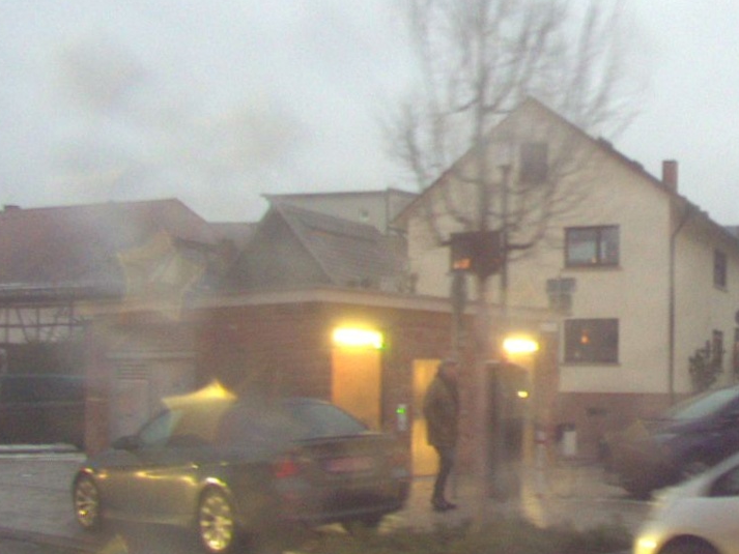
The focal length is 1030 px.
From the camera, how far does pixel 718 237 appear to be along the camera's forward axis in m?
32.3

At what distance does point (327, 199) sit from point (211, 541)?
148 ft

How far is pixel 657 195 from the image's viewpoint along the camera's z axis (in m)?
28.5

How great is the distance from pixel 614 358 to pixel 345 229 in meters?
22.6

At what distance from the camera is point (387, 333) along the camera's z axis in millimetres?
17182

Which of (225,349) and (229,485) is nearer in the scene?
(229,485)

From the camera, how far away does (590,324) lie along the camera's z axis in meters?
29.5

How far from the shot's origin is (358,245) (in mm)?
49224

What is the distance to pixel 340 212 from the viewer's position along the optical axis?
54.5m

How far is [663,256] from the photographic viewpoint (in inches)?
1111

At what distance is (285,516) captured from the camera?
9.28m

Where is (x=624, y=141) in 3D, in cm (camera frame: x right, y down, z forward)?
(207, -109, 832)

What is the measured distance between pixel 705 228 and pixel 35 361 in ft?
85.9

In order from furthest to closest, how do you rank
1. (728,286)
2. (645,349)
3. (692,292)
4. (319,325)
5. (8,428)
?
(728,286)
(692,292)
(645,349)
(8,428)
(319,325)

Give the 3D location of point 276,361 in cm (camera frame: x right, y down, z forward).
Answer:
(-138, 130, 1671)

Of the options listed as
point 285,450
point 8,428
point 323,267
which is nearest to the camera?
point 285,450

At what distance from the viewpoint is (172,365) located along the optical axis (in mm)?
19337

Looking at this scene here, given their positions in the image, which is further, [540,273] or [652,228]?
[540,273]

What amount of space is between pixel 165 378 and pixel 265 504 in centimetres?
1052

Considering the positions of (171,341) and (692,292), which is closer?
(171,341)

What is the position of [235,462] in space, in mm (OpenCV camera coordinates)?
(-1141, 1606, 9523)

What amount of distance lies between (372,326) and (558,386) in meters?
5.04

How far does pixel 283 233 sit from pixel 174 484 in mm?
35371
